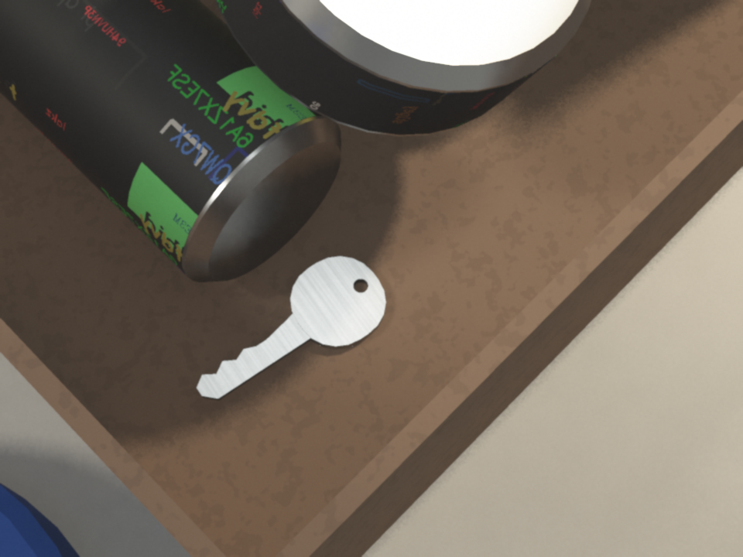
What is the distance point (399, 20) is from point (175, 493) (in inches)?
5.16

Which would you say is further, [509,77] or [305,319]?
[305,319]

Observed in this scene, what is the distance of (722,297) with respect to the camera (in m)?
0.313

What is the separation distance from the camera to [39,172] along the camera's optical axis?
1.055 feet

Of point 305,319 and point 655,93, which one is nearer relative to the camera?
point 305,319

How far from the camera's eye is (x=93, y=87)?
27.5 cm

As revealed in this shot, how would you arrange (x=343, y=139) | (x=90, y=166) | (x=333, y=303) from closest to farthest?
(x=90, y=166), (x=333, y=303), (x=343, y=139)

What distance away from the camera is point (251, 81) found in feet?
0.905

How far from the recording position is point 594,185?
0.321 meters

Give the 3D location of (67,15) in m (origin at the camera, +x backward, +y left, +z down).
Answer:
(-0.278, 0.072, -0.063)

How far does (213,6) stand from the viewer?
34.1 cm

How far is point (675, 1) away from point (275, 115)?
13.9 cm

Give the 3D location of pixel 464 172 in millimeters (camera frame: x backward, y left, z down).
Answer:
(-322, -26, -29)

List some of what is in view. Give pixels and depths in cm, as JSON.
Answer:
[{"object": "key", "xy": [311, 319], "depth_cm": 30.4}]

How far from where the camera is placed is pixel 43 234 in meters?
0.315

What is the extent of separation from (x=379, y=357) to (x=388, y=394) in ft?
0.034

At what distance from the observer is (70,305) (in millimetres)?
308

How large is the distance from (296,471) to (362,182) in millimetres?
82
